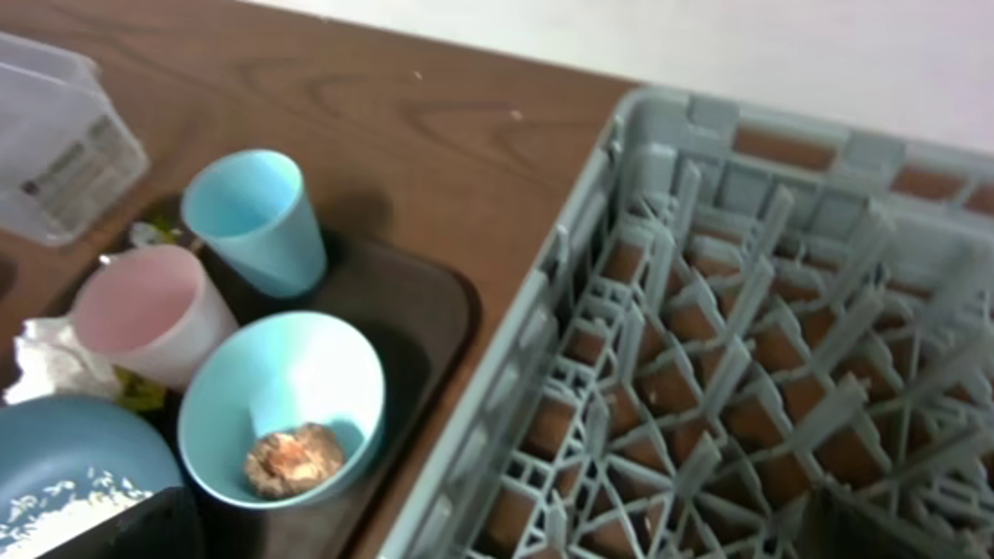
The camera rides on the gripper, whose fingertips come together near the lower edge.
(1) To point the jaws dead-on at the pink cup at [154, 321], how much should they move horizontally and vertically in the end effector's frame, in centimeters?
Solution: Left 21.3 centimeters, down 7.6 centimeters
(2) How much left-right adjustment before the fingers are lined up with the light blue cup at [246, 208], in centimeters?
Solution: Left 18.1 centimeters
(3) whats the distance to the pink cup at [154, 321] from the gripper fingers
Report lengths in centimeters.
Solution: 33.6 centimeters
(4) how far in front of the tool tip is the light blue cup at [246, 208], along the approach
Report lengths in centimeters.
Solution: 32.9 centimeters
